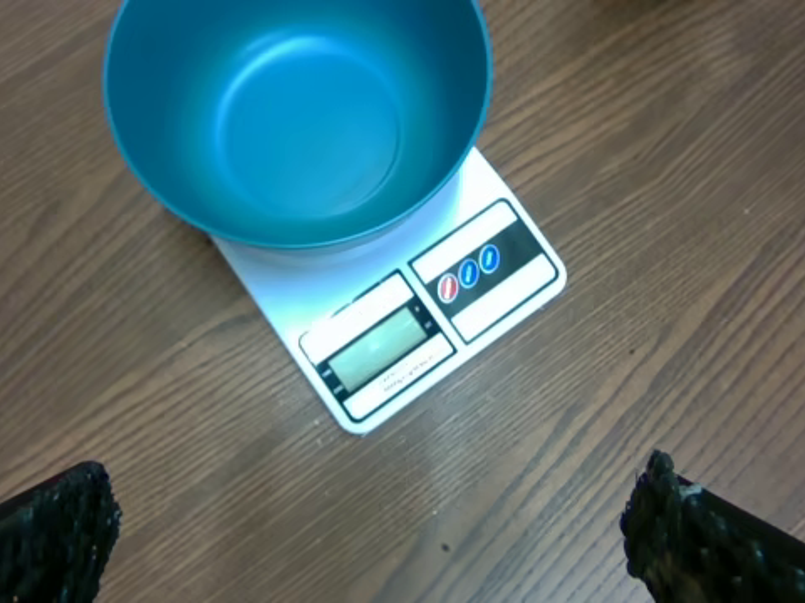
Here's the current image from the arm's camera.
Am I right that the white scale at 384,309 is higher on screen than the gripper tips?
Yes.
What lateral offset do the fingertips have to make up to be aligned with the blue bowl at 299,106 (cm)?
4.5 cm to the left, roughly.
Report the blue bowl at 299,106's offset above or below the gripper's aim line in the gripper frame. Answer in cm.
The TCP, moving up or down in the gripper's own frame to center on the blue bowl at 299,106, needs to go 3.7 cm up.
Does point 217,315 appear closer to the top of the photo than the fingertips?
Yes.
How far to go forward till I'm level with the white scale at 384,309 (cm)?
Estimated 19.3 cm.
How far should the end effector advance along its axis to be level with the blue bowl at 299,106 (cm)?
Looks like 24.4 cm.
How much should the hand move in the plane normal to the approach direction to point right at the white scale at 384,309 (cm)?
Go 0.2 cm to the right and 6.1 cm down.
